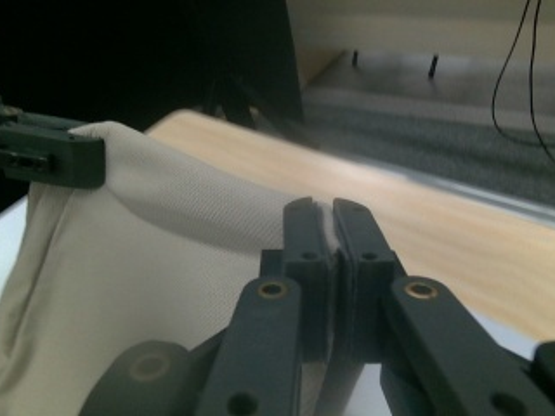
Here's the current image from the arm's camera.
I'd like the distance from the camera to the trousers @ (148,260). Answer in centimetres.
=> 16.9cm
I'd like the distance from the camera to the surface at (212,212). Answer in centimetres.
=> 14.1cm
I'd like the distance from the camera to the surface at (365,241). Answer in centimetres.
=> 8.3cm
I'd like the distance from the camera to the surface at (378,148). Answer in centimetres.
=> 138.1cm
